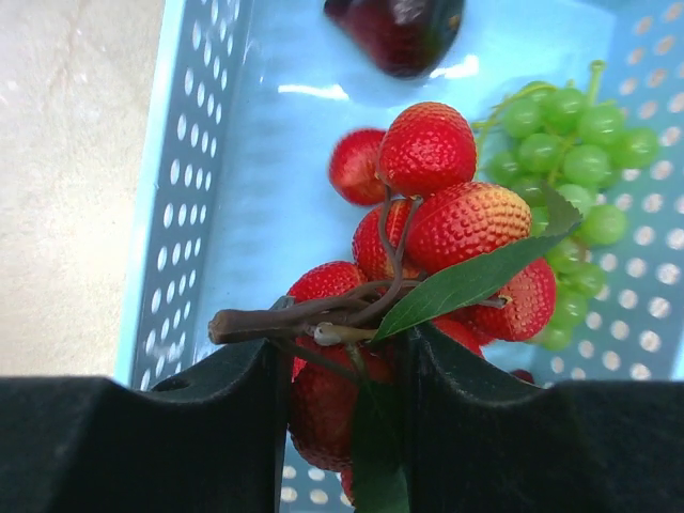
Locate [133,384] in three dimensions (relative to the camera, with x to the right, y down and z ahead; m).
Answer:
(-0.071, 0.040, 0.138)

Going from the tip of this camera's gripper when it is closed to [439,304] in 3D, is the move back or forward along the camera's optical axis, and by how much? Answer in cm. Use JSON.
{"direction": "back", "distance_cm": 3.0}

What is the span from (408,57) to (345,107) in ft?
0.131

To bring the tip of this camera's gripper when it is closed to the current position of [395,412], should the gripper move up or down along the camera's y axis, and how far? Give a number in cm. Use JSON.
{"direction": "down", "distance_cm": 2.7}

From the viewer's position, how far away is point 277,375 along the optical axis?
9.9 centimetres

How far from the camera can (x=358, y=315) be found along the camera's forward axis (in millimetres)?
122

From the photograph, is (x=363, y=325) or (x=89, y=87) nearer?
(x=363, y=325)

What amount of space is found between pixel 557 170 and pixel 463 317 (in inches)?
3.66

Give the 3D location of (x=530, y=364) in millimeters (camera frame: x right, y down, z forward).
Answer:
(107, 61, 246)

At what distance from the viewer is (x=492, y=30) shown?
0.215 m

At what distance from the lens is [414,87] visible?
214 millimetres

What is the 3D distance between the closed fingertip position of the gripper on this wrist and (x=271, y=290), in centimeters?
7.8

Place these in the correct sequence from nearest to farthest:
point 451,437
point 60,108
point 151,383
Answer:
1. point 451,437
2. point 151,383
3. point 60,108

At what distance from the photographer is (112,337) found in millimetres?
211

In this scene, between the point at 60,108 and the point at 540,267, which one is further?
the point at 60,108

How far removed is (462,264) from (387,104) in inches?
4.81

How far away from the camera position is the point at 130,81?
0.197 metres

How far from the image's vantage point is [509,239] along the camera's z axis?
136 mm

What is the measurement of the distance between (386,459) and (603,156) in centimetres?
15.8

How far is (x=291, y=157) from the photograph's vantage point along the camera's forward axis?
21.0cm

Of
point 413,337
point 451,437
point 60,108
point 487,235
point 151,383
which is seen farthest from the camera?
point 60,108

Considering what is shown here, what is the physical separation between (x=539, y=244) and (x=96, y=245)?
19.8cm

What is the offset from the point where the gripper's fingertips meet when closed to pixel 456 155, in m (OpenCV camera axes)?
(0.040, -0.055, 0.003)

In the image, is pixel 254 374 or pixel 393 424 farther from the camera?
pixel 393 424

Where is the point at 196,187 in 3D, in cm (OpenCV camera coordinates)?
(-6.2, -3.0, 17.1)

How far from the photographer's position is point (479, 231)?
0.438ft

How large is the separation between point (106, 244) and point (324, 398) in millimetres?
149
